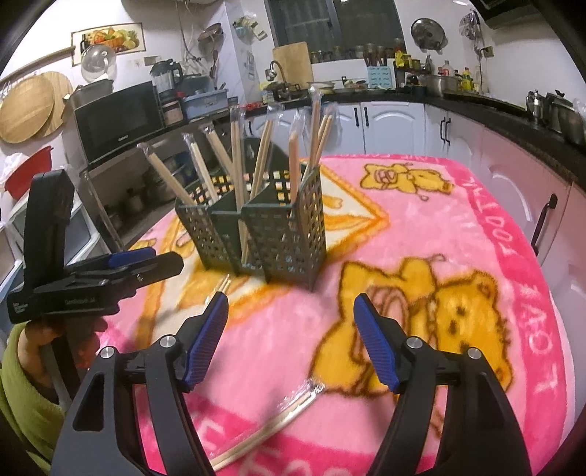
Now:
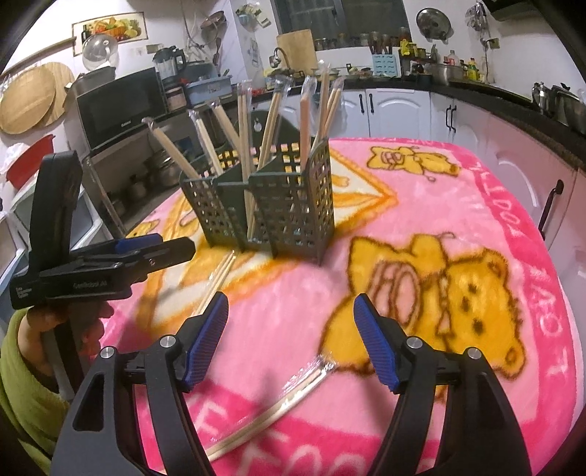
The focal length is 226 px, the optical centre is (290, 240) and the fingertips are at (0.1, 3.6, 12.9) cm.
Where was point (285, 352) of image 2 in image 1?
[278, 375]
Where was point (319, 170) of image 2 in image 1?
[310, 199]
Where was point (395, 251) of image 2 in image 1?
[385, 275]
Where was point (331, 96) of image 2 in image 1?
[322, 124]
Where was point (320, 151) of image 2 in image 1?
[310, 181]
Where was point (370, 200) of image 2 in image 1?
[362, 222]
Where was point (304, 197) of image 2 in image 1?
[295, 228]
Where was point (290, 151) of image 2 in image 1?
[282, 177]
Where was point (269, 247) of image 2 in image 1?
[262, 273]
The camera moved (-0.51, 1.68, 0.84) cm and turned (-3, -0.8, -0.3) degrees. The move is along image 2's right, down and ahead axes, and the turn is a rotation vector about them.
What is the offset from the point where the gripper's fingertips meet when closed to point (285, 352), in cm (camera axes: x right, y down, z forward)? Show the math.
Match in image 1: (278, 375)
Lens distortion: too large to triangulate
Depth by eye ≈ 17.4 cm
Right of the camera ≈ -0.4 cm
Down from the camera ≈ 9.5 cm
From the fingertips = (right, down, depth) - fingertips = (-0.4, 9.5, 17.4) - (0.1, 3.6, 12.9) = (-0.5, 5.9, 4.5) cm
Would the fingertips close on that exact spot? no
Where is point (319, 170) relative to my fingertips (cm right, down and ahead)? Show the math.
Match in image 1: (310, 199)
Lens distortion: too large to triangulate
Depth by eye ≈ 21.0 cm
Right of the camera ≈ 2.8 cm
Down from the camera ≈ -6.9 cm
From the fingertips = (right, down, depth) - fingertips = (2.8, -6.9, 21.0) - (0.1, 3.6, 12.9) = (2.7, -10.5, 8.1) cm
Would the fingertips close on that exact spot? no
